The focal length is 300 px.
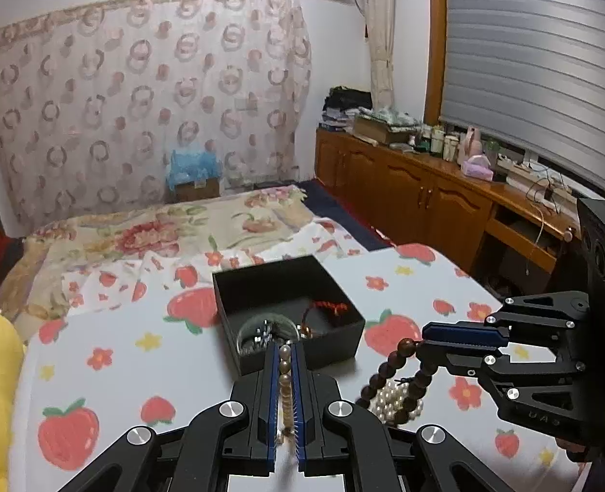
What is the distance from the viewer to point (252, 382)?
0.090m

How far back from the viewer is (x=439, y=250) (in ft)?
4.851

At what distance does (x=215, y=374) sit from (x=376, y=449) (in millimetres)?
252

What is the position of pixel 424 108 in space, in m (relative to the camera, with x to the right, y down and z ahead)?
(0.850, -0.969, 1.794)

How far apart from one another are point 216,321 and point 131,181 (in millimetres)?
1873

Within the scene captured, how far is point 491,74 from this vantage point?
1.309 meters

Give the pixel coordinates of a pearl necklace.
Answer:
[284, 386]

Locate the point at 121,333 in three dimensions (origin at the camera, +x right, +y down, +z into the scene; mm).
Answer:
(-218, 102, 301)

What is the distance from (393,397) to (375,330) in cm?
10.2

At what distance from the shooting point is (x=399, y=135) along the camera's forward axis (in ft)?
5.516

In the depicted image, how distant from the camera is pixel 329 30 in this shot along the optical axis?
1893 millimetres

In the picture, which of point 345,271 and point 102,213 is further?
point 102,213

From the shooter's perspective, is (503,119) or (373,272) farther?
(503,119)

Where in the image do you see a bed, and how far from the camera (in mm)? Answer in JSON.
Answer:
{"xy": [169, 233], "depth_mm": 1104}

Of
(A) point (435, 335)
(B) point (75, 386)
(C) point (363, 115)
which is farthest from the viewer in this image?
(C) point (363, 115)

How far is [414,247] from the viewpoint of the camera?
0.529m

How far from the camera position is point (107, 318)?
0.319m

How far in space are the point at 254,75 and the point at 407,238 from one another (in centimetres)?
149.6

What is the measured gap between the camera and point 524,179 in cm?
126.9
